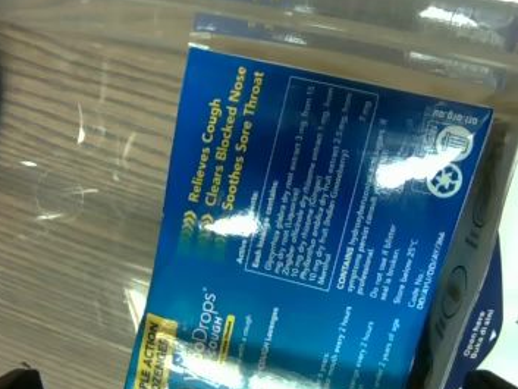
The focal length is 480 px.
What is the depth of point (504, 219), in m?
0.116
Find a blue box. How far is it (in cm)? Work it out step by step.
Location: (325, 160)
Edges: (160, 238), (433, 295)
Size in pixels = sqrt((433 - 160)^2 + (295 - 238)^2) = 279 px
Real size: about 7.7 cm
Depth = focal length * real size / size in pixels = 480 * 7.7 / 279 = 13.2 cm
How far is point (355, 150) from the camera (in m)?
0.125
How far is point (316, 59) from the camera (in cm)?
15.5
